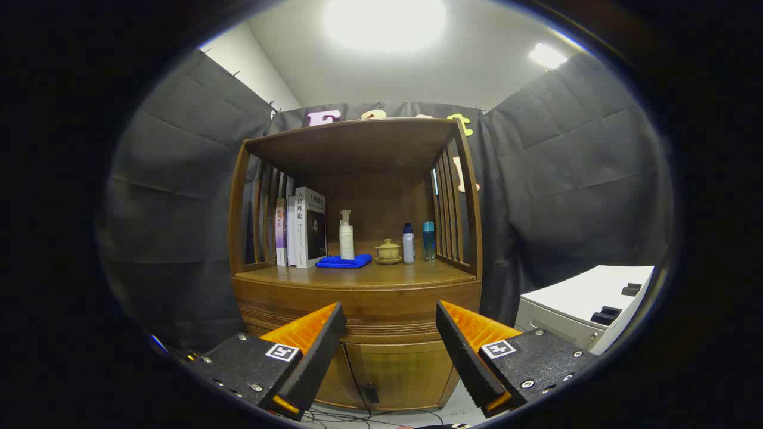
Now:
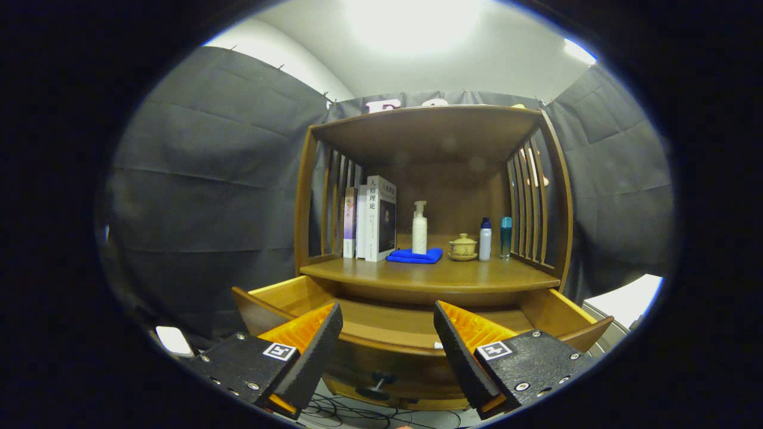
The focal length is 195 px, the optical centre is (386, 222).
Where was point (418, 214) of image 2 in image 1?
[344, 223]
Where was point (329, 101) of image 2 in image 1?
[273, 111]
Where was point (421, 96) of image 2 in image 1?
[362, 107]
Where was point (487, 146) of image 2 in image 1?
[411, 156]
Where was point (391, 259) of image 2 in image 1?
[320, 265]
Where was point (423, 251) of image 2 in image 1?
[351, 257]
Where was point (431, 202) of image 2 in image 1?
[358, 210]
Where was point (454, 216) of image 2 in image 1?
[380, 223]
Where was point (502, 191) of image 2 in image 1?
[425, 197]
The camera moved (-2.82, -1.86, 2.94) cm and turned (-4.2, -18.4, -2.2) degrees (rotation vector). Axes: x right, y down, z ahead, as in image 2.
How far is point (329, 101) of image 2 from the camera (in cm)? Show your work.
Same point in image 1: (273, 111)
Lens distortion: too large to triangulate
Depth ~ 137.7 cm
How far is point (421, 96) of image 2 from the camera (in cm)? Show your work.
Same point in image 1: (362, 107)
Lens distortion: too large to triangulate
Depth ~ 120.5 cm
